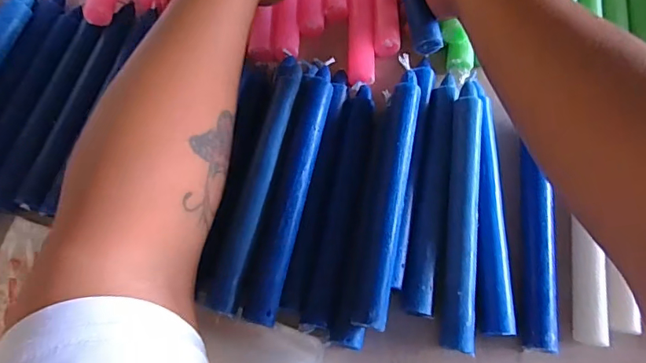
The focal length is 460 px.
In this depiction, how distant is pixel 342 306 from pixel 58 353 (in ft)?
0.640

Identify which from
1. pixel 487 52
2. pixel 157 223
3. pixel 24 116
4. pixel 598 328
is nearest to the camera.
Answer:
pixel 157 223

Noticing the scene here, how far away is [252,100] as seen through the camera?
1.293 ft

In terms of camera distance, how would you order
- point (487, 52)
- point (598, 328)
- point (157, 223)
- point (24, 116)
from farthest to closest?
point (24, 116)
point (598, 328)
point (487, 52)
point (157, 223)

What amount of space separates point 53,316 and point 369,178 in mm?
238

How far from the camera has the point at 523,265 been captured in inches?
13.34

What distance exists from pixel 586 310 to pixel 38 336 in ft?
1.101

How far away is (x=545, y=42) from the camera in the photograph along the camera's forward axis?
252 mm

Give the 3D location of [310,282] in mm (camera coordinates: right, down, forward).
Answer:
(-9, 74, 332)

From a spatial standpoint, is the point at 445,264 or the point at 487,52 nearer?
the point at 487,52

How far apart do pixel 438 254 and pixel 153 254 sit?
0.206m

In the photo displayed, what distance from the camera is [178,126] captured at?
0.781 feet

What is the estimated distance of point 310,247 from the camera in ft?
1.118

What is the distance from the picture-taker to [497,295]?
325mm

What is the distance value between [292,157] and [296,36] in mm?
133

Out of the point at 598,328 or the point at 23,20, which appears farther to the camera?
the point at 23,20

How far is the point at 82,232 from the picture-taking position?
20.1cm

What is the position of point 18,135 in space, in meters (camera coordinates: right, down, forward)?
(-0.245, -0.037, 0.367)

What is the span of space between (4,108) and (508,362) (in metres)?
0.437

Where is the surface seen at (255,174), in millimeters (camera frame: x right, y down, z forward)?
(-50, -6, 342)

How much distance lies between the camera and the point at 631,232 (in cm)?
22.4

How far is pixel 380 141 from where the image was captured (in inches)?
14.77

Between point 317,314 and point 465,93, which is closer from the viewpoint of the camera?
point 317,314
